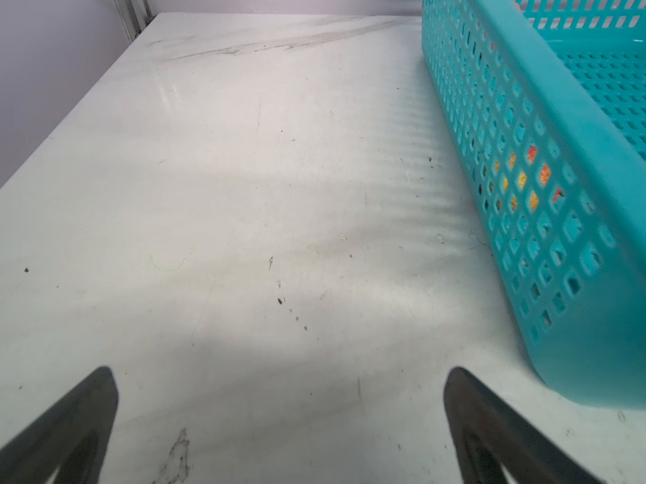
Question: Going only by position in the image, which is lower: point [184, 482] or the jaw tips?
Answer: Point [184, 482]

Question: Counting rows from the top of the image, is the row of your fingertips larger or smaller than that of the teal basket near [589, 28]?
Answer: Larger

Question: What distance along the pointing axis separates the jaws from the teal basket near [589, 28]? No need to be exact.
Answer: 26 cm

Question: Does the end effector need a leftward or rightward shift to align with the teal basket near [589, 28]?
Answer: Right

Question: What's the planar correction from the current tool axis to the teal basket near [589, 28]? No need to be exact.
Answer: Right 27 cm / up 9 cm

